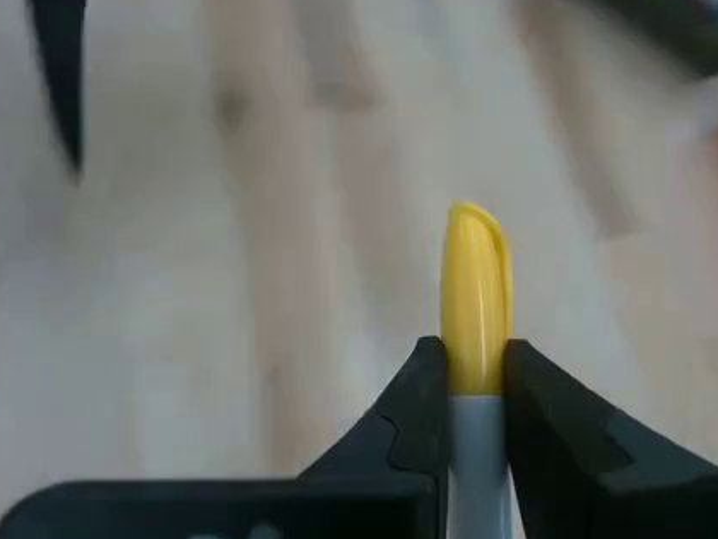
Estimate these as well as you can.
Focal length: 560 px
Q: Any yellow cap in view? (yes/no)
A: yes
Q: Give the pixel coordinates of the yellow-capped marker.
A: x=474, y=286
